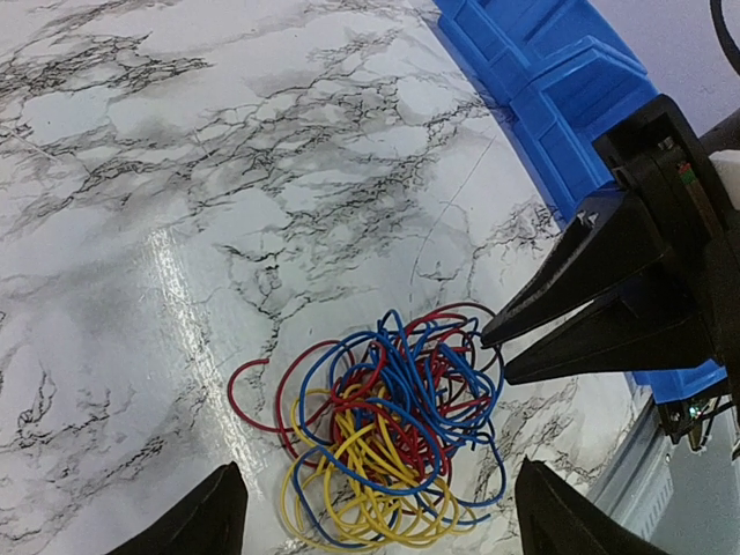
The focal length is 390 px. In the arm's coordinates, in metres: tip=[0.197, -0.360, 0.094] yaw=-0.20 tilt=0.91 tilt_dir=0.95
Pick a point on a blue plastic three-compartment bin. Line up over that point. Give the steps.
Blue plastic three-compartment bin: pixel (548, 58)
Where the gripper would land: (296, 464)
Gap right in the picture: about 0.168 m
Gap up in the picture: about 0.296 m
Picture right, in the arm's axes = (cos(yaw), sin(yaw)) = (cos(-0.20), sin(-0.20)) = (0.980, -0.199)
Picture up, in the arm's axes = (-sin(yaw), cos(yaw)) = (0.199, 0.980)
Move = gap right * picture right + gap up * picture up = 0.168 * (0.980, -0.199) + 0.296 * (0.199, 0.980) = (0.224, 0.257) m
Target = tip + move = (0.197, -0.360) + (0.224, 0.257) = (0.421, -0.103) m
Length of the move = sqrt(0.224^2 + 0.257^2) = 0.341 m
Lined up to begin with (within 0.02 m)? 0.341 >= 0.02, so no
